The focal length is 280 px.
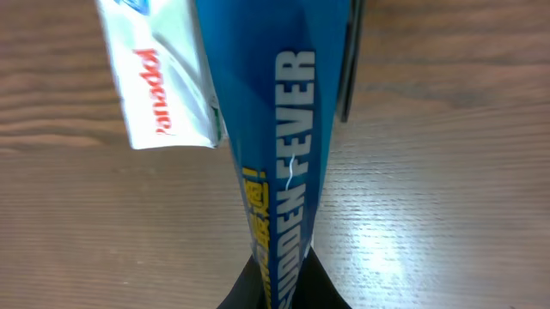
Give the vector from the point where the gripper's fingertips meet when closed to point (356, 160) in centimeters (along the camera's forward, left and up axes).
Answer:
(7.1, -4.8, 3.1)

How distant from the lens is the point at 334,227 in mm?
184

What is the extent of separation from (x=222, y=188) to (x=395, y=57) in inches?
5.17

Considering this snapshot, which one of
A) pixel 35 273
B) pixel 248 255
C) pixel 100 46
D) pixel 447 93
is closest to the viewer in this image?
pixel 447 93

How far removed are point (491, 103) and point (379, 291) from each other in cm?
13.8

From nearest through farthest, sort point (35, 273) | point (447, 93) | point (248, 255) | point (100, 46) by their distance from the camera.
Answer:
point (447, 93), point (100, 46), point (248, 255), point (35, 273)

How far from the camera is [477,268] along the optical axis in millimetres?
175

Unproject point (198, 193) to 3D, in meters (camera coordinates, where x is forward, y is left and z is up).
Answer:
(0.194, 0.054, -0.027)

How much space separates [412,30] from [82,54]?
0.640 ft

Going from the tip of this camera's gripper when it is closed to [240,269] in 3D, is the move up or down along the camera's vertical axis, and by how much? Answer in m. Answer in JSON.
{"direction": "down", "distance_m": 0.053}

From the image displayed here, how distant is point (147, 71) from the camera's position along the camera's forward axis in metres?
0.137

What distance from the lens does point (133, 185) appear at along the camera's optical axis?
20.2 cm

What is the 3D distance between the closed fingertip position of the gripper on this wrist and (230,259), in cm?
12.6

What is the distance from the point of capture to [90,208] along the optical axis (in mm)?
216

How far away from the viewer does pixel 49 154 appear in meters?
0.206

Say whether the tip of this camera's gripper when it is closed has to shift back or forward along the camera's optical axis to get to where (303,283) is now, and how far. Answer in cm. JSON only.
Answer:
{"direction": "back", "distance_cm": 3.3}

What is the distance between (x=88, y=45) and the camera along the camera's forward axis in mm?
172

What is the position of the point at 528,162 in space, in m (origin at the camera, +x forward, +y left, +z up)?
(0.150, -0.136, -0.004)

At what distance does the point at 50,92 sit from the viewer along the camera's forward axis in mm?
188

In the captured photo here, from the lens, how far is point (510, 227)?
0.534ft

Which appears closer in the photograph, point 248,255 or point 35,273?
point 248,255

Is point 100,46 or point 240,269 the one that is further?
point 240,269

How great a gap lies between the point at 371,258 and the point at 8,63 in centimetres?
27.8

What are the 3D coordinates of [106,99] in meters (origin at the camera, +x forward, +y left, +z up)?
(0.183, 0.113, 0.037)

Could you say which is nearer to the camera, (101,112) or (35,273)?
(101,112)

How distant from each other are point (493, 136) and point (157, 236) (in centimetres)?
23.0

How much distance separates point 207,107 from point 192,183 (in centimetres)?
6.7
